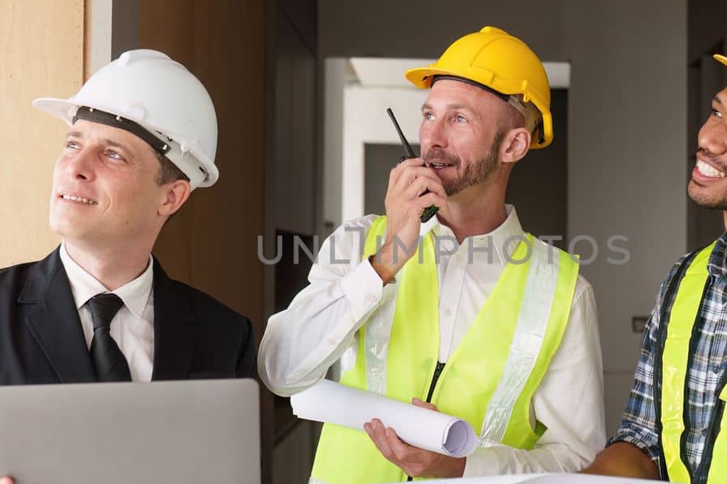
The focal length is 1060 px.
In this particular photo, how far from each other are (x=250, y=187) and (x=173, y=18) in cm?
115

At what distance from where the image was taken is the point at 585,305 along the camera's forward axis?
2.13 metres

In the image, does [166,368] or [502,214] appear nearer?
[166,368]

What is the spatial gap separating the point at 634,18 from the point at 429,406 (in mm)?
4540

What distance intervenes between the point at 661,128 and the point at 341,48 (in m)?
1.83

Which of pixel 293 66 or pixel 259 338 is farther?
pixel 293 66

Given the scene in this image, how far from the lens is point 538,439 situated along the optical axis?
214 centimetres

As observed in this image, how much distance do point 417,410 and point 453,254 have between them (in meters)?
0.51

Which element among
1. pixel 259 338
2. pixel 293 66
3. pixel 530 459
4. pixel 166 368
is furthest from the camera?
pixel 293 66

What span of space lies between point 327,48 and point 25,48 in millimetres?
3665

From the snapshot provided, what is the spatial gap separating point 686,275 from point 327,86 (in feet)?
14.1

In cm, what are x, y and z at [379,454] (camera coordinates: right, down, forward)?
(3, 41, 204)

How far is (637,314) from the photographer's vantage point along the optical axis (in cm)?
576

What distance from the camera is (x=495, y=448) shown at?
194 centimetres

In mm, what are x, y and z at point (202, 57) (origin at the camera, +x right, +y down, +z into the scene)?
(-476, -548, 3192)

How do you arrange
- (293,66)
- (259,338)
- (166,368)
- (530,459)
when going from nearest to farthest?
(166,368) → (530,459) → (259,338) → (293,66)

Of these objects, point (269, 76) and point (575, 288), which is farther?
point (269, 76)

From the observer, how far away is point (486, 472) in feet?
6.26

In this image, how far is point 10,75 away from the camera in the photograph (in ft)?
7.59

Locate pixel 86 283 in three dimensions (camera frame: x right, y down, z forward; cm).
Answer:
(-40, 6, 158)

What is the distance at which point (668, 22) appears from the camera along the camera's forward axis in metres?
5.81

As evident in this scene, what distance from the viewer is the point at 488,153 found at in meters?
2.17

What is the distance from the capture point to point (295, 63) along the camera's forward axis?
16.5ft
